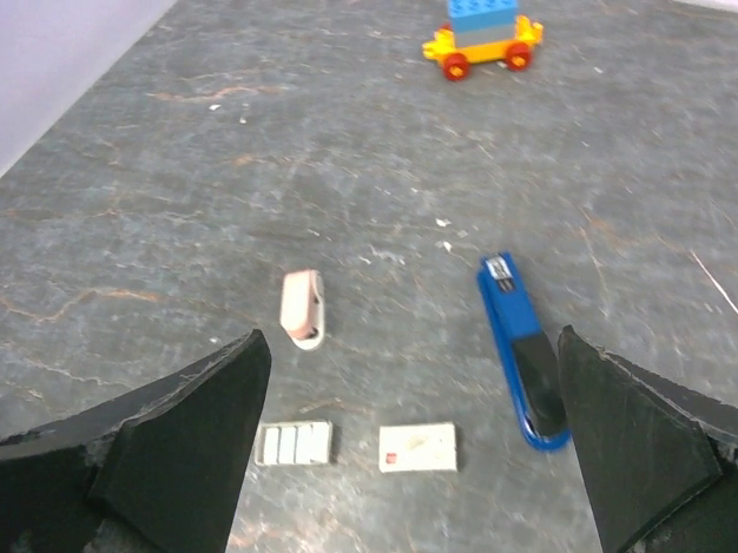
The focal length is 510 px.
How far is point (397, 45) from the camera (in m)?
0.57
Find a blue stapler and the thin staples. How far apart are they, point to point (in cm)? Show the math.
Blue stapler: pixel (521, 349), depth ≈ 34.6 cm
Thin staples: pixel (294, 443), depth ≈ 38.7 cm
Gap in the image plane ≈ 18.2 cm
Depth gap = 38.7 - 34.6 = 4.1 cm
Total distance = sqrt(gap in the image plane^2 + depth gap^2) = sqrt(18.2^2 + 4.1^2) = 18.7 cm
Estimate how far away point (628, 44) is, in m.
0.52
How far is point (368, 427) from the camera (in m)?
0.39
